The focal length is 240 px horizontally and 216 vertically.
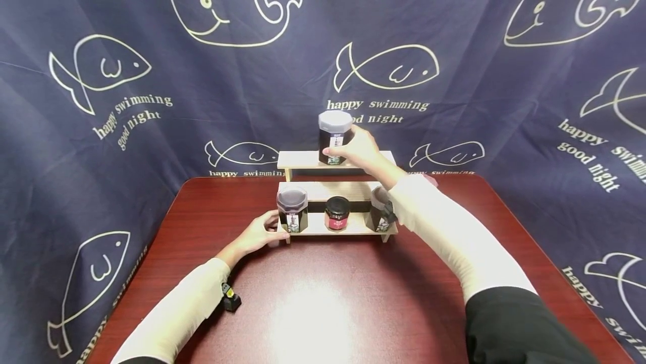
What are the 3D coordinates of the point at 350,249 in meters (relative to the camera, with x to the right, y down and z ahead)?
(0.084, 0.192, 0.601)

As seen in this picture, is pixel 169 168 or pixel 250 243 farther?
pixel 169 168

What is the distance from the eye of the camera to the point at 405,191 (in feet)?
1.270

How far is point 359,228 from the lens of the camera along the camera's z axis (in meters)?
0.584

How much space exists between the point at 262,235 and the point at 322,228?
144 millimetres

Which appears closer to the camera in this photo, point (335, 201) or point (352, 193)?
point (335, 201)

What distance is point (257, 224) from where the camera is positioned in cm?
55.9

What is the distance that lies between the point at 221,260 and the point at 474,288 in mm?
435

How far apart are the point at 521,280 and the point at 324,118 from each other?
406mm

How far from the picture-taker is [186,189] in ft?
2.450

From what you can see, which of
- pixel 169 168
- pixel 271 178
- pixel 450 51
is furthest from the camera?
pixel 271 178

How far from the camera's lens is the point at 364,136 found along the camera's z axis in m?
0.478

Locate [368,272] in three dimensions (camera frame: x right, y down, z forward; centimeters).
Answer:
(12.1, 23.7, 56.0)

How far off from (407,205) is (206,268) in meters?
0.399

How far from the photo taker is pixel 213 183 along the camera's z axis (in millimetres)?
778

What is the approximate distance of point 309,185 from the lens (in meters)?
0.614

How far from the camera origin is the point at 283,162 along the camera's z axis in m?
0.584

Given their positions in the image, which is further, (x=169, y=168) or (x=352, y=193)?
(x=169, y=168)

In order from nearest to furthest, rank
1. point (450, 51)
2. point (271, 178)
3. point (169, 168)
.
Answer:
point (450, 51)
point (169, 168)
point (271, 178)

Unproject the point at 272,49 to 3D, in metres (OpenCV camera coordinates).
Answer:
(-0.090, -0.293, 0.475)

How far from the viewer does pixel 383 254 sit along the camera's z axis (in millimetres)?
596

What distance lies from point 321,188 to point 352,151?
178 millimetres

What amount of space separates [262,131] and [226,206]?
0.282m
